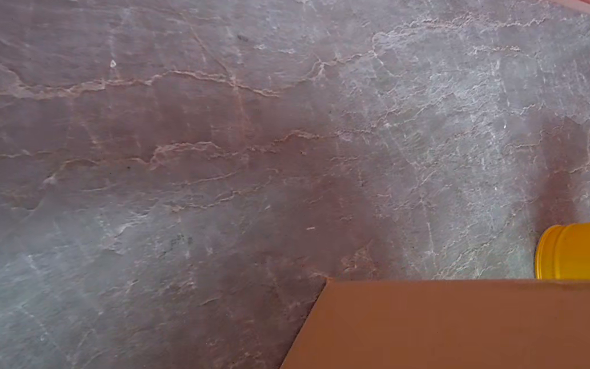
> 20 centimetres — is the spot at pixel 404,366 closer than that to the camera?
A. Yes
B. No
A. Yes
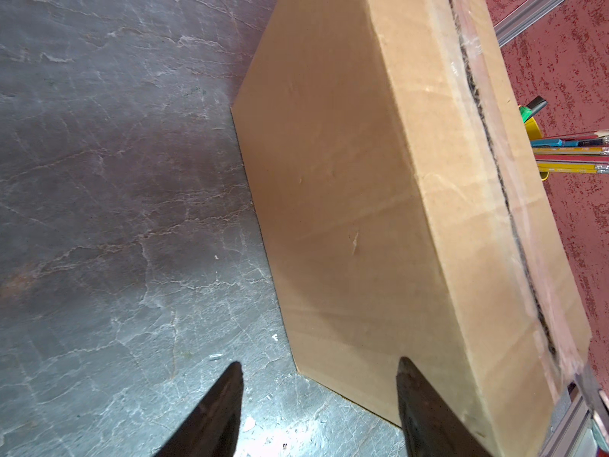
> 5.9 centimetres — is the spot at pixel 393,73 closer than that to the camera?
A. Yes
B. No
B. No
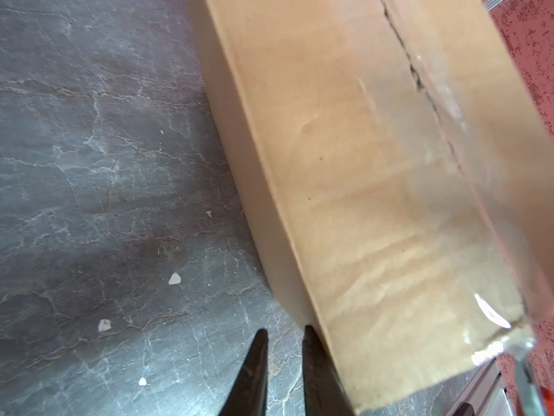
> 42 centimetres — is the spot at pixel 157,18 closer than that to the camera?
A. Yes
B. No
A. Yes
